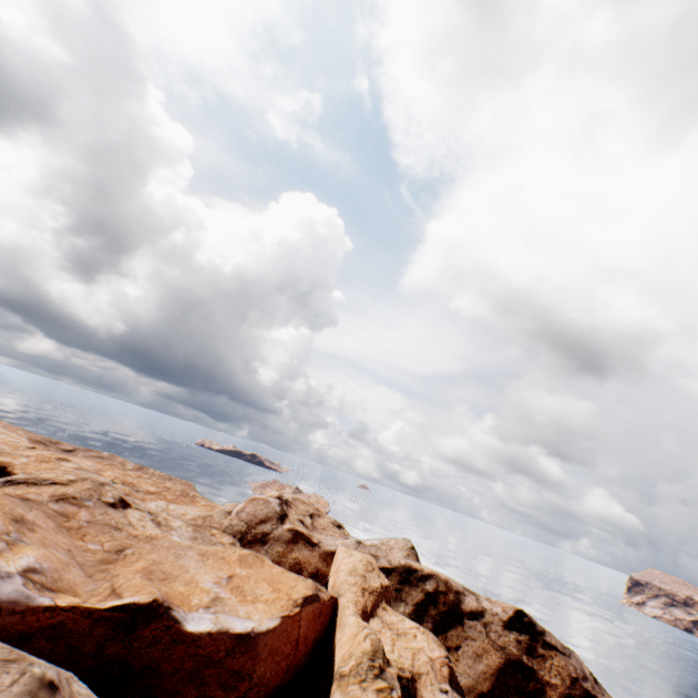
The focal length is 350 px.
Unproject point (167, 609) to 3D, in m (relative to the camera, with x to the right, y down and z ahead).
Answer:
(-8.96, 13.00, 17.64)

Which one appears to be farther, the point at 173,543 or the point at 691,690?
the point at 691,690

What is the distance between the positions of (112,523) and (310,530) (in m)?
27.8

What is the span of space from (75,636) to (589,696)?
43777mm

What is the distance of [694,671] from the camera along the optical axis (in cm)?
7477

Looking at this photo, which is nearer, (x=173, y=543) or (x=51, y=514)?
(x=51, y=514)

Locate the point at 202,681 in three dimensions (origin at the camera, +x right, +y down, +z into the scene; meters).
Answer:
(-7.51, 17.16, 18.25)

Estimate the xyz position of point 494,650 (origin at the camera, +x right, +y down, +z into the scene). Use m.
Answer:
(14.47, 30.02, 34.96)

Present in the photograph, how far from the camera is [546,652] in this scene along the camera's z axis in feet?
117

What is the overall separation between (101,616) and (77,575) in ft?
12.5

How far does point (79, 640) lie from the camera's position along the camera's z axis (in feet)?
52.0

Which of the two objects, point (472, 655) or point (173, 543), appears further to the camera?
point (472, 655)

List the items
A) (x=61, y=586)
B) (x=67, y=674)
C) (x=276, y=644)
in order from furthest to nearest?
(x=276, y=644)
(x=61, y=586)
(x=67, y=674)

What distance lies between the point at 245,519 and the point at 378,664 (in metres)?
24.7

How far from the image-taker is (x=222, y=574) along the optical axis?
80.6 ft

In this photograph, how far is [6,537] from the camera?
53.6ft

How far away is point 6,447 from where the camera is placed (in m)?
33.5

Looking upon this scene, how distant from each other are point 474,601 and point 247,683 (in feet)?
92.6

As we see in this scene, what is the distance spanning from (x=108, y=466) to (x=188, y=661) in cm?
3756

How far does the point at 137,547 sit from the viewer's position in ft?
81.1

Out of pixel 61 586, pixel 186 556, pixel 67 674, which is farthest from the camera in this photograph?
pixel 186 556

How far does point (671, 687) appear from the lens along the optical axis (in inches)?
2371

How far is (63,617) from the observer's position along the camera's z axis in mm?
14887
